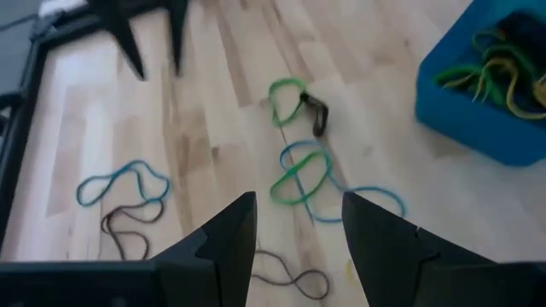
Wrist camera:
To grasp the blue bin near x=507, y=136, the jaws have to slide right.
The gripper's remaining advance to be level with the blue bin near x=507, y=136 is 4.5 inches.
